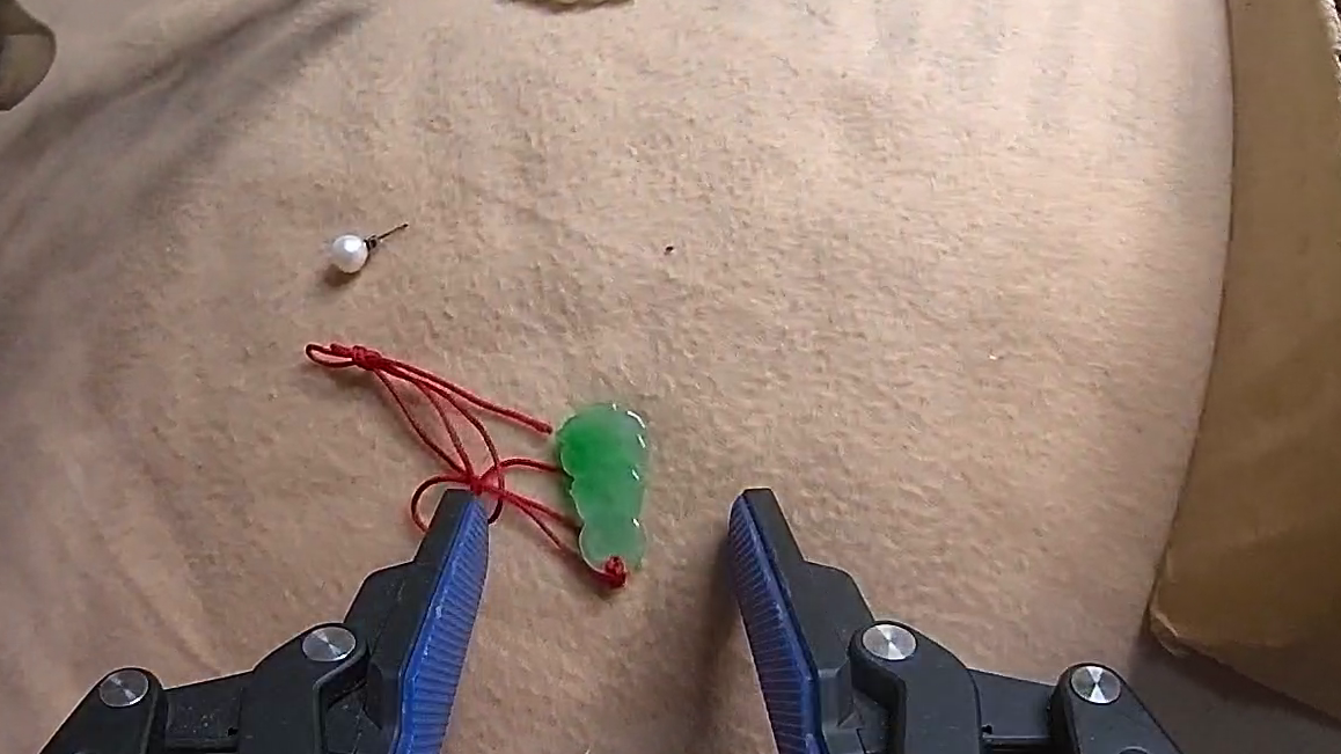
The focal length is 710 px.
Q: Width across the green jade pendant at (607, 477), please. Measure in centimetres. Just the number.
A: 1.6
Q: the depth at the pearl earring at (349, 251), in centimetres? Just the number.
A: 15.2
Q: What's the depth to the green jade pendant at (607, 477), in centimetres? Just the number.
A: 13.2
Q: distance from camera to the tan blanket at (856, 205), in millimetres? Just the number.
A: 145
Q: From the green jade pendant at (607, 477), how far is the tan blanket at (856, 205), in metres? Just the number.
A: 0.077
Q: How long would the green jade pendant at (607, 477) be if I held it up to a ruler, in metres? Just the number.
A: 0.032
